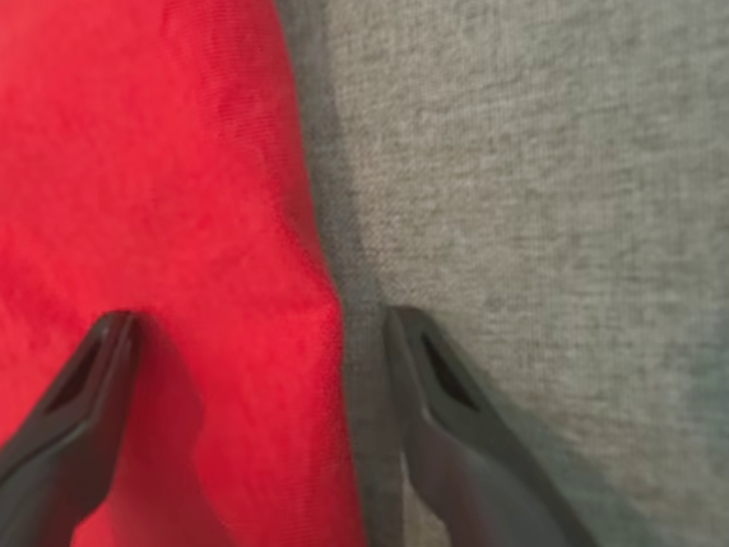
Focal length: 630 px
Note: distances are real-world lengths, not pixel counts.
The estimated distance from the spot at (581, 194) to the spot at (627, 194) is 5 mm.
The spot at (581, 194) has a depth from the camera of 93 mm.
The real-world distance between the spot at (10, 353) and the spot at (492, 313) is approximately 102 mm.
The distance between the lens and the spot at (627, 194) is 90 mm.
